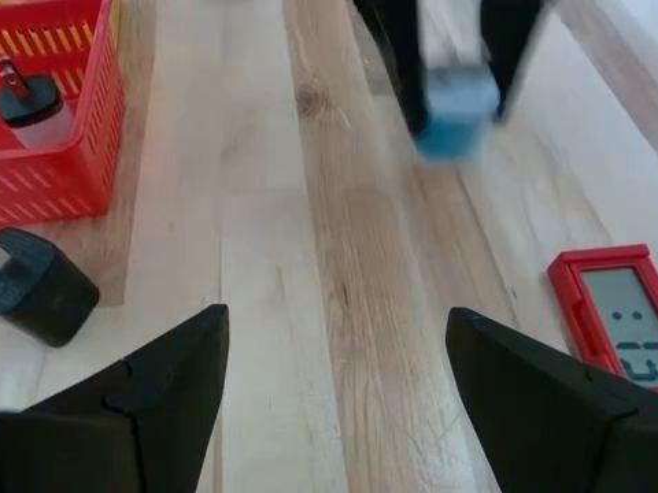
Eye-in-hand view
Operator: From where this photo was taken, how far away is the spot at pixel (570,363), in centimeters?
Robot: 7.8 centimetres.
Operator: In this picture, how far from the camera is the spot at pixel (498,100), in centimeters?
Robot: 18.9 centimetres.
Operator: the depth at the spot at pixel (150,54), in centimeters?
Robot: 28.6 centimetres.
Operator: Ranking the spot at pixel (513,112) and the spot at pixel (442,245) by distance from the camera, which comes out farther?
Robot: The spot at pixel (513,112).
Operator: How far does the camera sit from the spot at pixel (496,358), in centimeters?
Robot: 8.7 centimetres.
